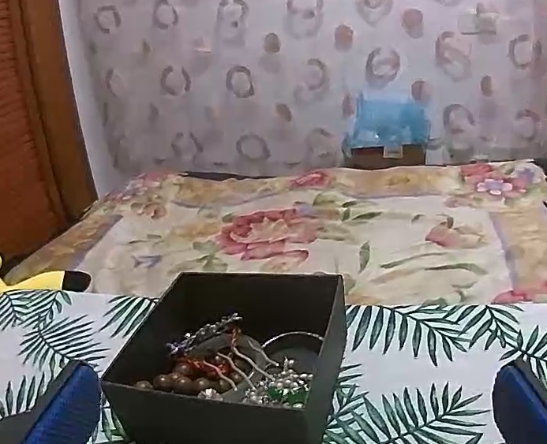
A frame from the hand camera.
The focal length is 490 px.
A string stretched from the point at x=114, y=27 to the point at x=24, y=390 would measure 218 centimeters.
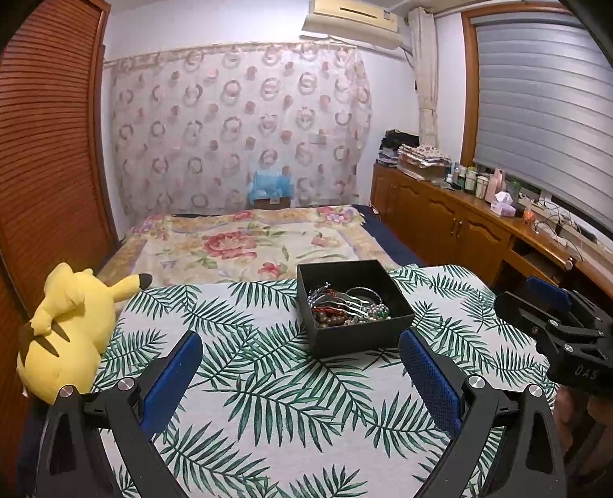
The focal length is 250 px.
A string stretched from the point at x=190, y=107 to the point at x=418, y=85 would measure 197 centimeters.
